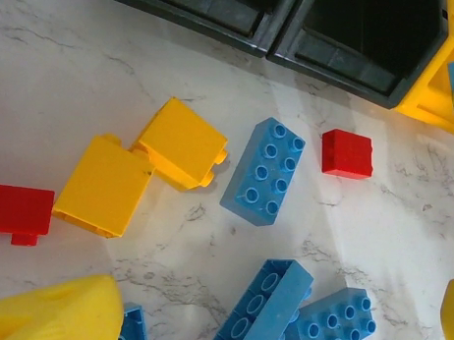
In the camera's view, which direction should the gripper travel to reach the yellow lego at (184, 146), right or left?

left

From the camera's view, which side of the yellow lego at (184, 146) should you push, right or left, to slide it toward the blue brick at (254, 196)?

left

